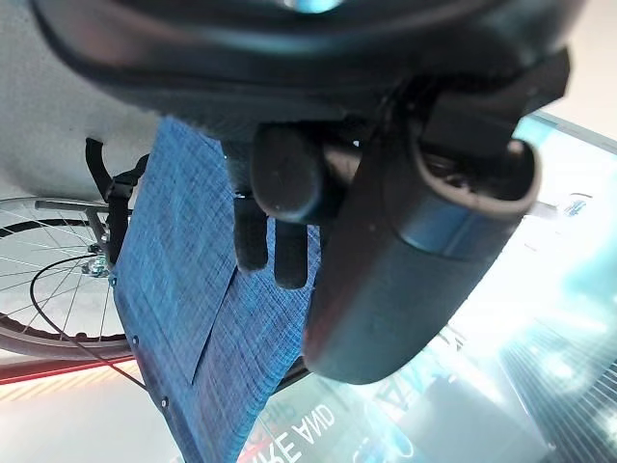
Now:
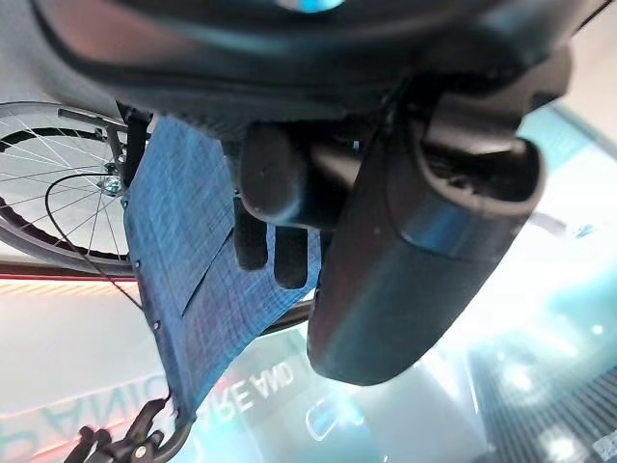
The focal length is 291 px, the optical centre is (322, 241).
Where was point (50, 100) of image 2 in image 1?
[25, 195]
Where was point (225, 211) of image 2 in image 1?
[221, 261]
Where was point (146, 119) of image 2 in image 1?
[126, 194]
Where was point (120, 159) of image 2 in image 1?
[104, 238]
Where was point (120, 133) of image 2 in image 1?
[100, 214]
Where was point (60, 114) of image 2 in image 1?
[37, 206]
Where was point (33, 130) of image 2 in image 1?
[8, 228]
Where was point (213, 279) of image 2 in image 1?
[220, 334]
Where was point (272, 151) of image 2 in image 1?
[284, 151]
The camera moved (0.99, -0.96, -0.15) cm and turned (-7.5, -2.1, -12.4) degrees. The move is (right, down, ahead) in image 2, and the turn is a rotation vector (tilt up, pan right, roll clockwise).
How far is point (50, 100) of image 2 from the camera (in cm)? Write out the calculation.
Match in image 1: (25, 195)
Lens distortion: small
Corrected for the turn = (25, 195) rotated by (7.5, 2.1, 12.4) degrees = (54, 95)
Disparity in y = 95 - 100 = -5 px, too small to triangulate
Estimated depth ≈ 62.1 cm
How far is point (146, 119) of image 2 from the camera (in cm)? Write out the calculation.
Match in image 1: (126, 194)
Lens distortion: small
Corrected for the turn = (126, 194) rotated by (7.5, 2.1, 12.4) degrees = (153, 115)
Disparity in x = 153 - 146 = 7 px, too small to triangulate
Estimated depth ≈ 62.8 cm
